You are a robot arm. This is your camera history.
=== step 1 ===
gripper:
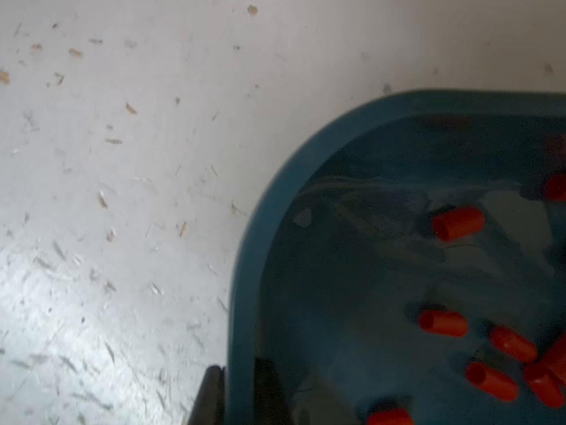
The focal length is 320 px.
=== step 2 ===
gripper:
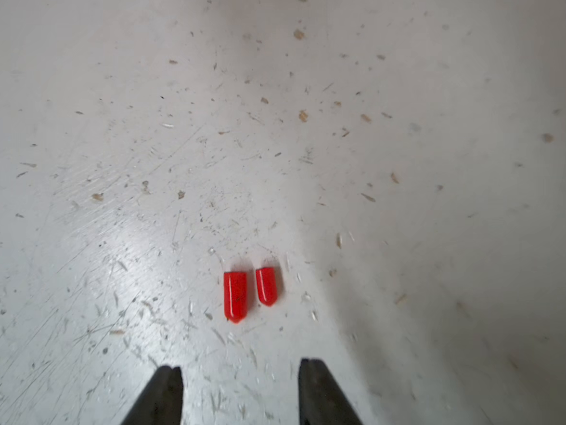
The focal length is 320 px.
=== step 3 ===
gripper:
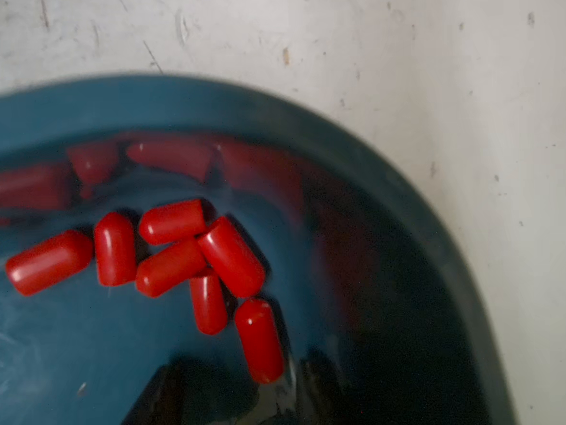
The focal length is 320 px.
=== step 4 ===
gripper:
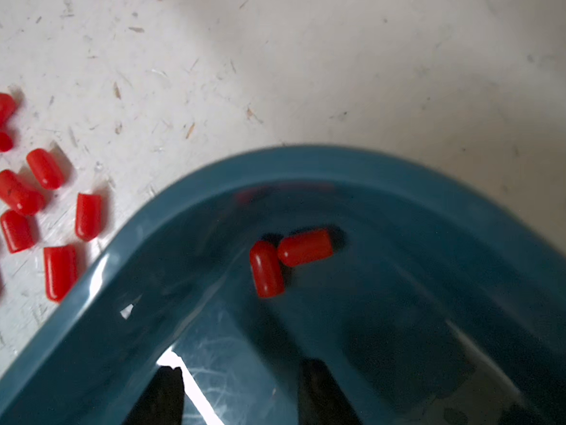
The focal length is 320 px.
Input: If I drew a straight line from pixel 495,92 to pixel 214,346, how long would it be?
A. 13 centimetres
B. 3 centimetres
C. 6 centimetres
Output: A
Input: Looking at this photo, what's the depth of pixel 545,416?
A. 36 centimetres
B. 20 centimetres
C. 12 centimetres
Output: C
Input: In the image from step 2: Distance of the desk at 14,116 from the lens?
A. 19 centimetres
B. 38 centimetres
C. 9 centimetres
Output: A
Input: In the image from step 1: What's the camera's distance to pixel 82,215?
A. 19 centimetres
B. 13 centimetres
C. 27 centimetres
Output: B
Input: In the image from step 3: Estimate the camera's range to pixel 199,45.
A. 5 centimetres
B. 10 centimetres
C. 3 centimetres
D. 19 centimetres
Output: B
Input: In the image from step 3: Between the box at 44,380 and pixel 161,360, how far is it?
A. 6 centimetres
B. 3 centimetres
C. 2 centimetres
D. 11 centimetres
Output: B
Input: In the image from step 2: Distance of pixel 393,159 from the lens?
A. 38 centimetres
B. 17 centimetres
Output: B
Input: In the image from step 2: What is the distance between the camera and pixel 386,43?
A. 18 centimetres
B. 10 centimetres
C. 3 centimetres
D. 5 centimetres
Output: A
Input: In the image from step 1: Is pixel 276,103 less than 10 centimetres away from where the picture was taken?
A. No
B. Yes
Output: A
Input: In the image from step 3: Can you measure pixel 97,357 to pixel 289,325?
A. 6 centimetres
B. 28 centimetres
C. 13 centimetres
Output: A
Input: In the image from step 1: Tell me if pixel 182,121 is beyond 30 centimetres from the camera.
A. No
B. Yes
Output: A
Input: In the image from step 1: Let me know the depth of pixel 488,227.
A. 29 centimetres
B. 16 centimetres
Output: B
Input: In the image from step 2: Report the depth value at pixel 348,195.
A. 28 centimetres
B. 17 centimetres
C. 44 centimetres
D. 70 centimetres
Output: B
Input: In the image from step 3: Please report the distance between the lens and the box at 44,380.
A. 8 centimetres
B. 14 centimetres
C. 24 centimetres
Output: A
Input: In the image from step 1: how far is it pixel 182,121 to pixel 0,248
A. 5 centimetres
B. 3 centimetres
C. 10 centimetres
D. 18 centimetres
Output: C
